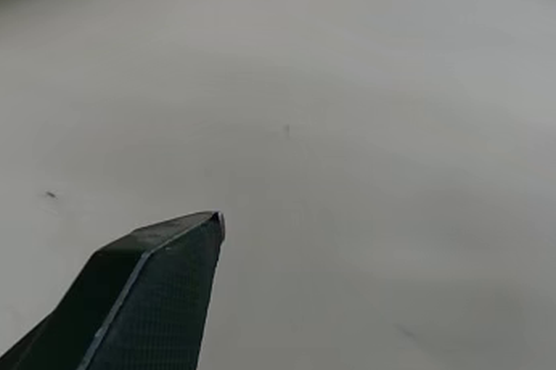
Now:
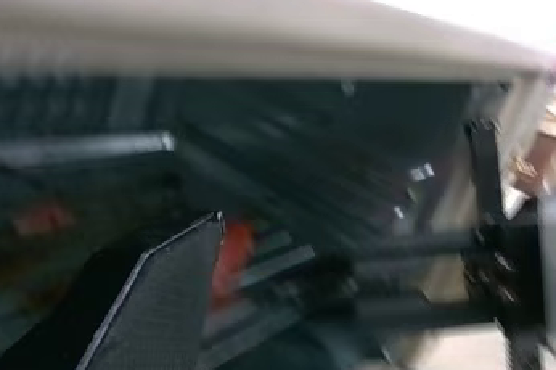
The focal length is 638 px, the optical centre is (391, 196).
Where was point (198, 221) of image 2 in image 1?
on the gripper
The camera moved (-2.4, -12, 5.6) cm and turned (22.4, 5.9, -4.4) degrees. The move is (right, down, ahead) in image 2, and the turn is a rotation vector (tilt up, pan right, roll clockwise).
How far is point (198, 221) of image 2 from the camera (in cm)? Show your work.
Same point in image 1: it moves with the camera, so can't triangulate
Estimated depth ≈ 9.6 cm
